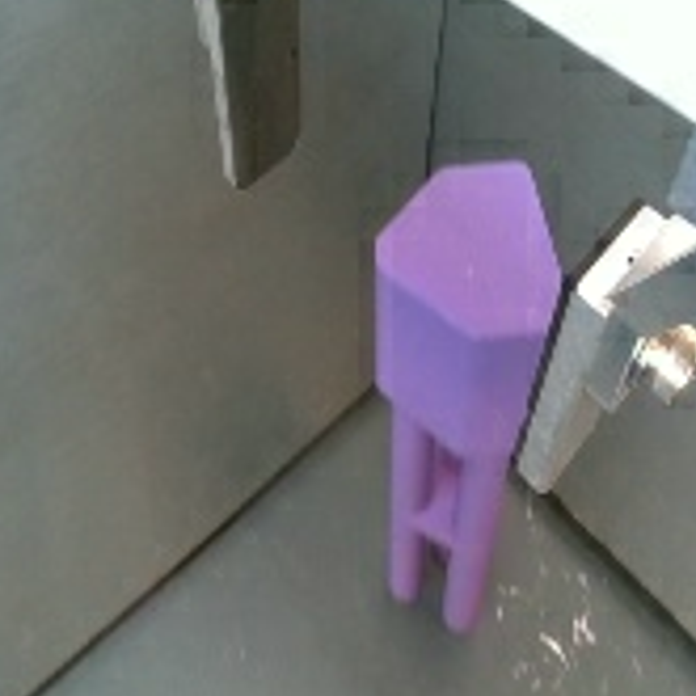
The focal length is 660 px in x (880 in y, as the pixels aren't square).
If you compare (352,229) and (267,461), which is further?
(352,229)

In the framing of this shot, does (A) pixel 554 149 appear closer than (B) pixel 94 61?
No

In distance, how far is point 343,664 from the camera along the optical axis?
279mm

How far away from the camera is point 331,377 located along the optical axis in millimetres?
335

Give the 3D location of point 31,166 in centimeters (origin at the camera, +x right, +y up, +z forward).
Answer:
(-12.9, 5.5, 27.3)

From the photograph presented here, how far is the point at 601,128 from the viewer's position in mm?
312

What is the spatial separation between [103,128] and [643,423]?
252 mm

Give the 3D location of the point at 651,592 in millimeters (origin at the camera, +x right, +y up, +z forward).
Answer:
(131, -79, 279)

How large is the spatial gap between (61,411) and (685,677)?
0.908 ft

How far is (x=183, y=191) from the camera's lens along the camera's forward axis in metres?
0.302

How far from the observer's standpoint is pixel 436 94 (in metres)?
0.364

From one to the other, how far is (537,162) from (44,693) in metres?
0.292

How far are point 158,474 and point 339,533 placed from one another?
0.086m

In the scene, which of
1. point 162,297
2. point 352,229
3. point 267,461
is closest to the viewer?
point 162,297

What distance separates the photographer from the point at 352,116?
0.341 meters

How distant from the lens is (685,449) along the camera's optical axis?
27.7 cm

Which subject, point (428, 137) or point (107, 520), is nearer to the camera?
point (107, 520)

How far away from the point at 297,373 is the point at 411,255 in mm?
150

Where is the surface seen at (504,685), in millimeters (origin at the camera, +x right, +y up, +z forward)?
(66, -107, 272)

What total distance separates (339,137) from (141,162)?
0.099m

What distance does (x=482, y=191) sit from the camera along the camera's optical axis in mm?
198

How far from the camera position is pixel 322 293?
1.093ft

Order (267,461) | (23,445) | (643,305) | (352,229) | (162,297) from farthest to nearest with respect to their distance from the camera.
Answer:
1. (352,229)
2. (267,461)
3. (162,297)
4. (23,445)
5. (643,305)
